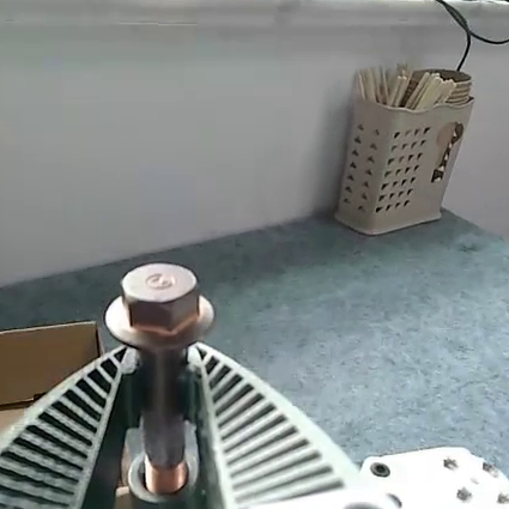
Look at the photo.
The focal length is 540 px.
Planning a pinch grasp on the bolt near (159, 292): how wide is it?
1.6 centimeters
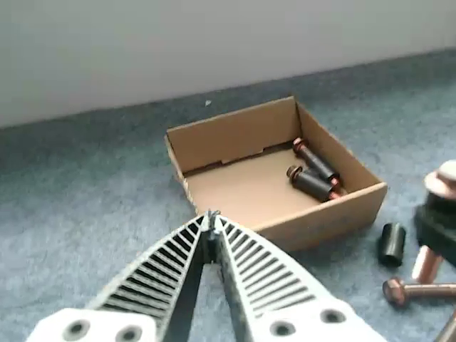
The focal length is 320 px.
Planning a pinch grasp on the brown cardboard box near (231, 158): how wide is it?
16.3 centimeters
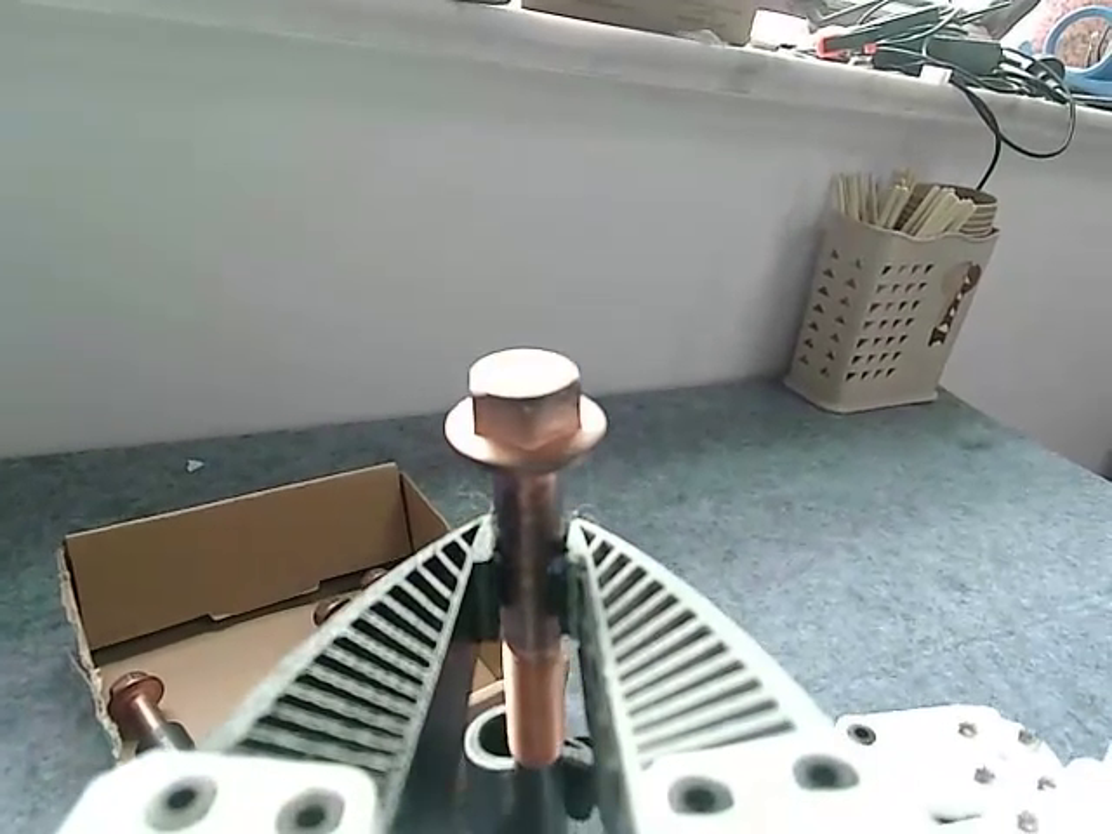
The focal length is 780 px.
Planning a pinch grasp on the perforated beige holder near (893, 294): how wide is it?
13.9 centimeters
